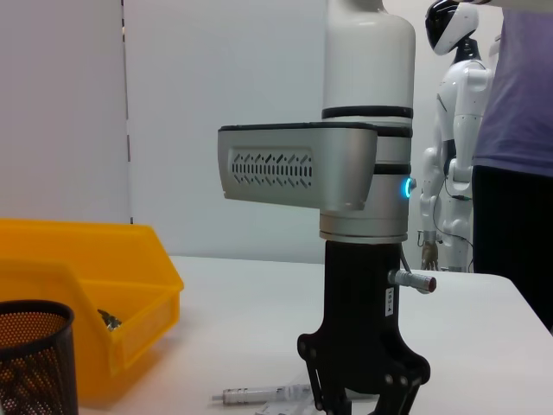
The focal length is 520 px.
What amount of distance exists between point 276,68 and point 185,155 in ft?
0.657

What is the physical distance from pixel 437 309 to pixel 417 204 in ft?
6.331

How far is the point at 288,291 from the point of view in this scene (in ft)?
2.273

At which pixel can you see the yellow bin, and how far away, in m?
(86,259), 0.539 m

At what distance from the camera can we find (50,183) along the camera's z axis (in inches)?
26.66

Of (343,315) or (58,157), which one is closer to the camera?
(343,315)

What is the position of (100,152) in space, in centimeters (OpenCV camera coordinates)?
(-25.6, -8.3, 79.1)

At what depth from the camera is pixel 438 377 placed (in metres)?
0.469

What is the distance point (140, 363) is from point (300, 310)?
206 mm

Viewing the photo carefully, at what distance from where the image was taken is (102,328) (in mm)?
396

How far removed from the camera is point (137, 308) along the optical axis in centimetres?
52.8

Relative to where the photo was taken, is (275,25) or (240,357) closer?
(240,357)

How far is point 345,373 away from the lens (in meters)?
0.322

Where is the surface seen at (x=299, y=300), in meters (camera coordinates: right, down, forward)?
(0.035, 0.117, 0.663)

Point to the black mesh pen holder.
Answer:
(30, 354)

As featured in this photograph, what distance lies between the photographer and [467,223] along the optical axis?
184.3 centimetres

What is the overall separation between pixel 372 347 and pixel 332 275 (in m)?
0.048

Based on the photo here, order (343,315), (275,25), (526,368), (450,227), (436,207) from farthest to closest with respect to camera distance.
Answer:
1. (436,207)
2. (450,227)
3. (275,25)
4. (526,368)
5. (343,315)

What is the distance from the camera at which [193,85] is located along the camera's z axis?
0.833 meters
